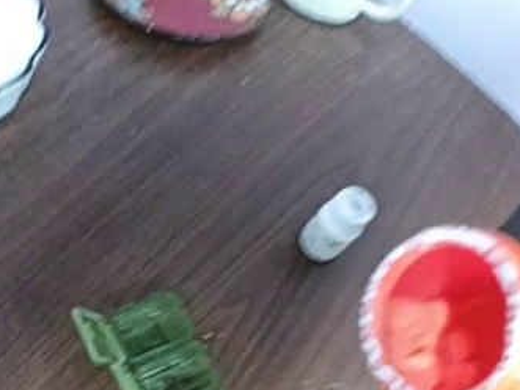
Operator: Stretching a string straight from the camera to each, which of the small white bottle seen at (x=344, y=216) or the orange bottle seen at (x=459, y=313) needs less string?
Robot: the orange bottle
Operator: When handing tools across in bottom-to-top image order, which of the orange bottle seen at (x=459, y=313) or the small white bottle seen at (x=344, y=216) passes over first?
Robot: the orange bottle
